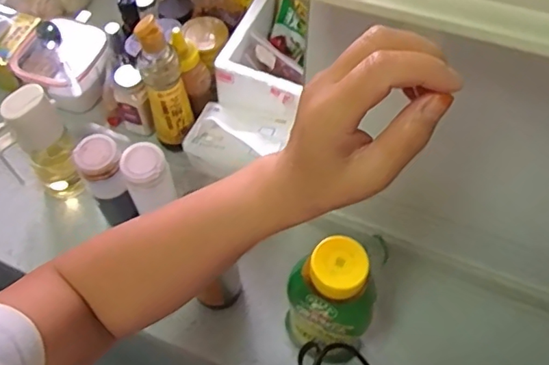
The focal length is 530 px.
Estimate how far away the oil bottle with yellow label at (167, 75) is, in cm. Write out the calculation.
Edges: (144, 16), (180, 149)
Physical size ≈ 19.4 cm
Apparent size = √((180 - 144)² + (149 - 16)²) = 138 px
Distance = focal length × physical size / apparent size = 530 × 19.4 / 138 = 74.5 cm
